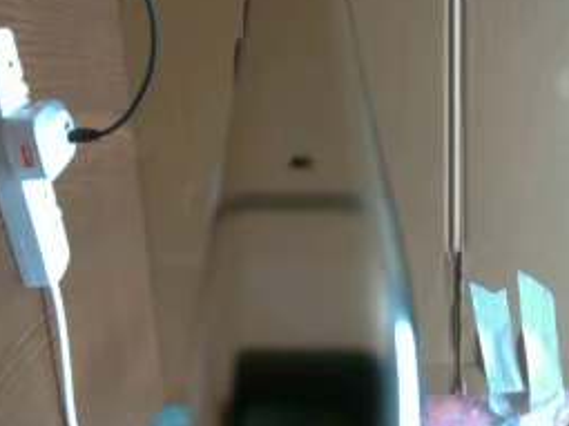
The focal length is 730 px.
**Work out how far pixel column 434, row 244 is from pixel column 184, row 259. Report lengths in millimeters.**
Around 357 millimeters.

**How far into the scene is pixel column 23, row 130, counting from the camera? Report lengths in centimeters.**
Roughly 53.4 centimeters.

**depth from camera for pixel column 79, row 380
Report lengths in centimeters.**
The depth is 71.4 centimeters.

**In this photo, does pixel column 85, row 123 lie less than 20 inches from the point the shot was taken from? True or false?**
False

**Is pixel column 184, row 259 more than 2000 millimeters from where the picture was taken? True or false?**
False

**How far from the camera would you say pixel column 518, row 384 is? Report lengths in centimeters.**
Maybe 107.3 centimeters.

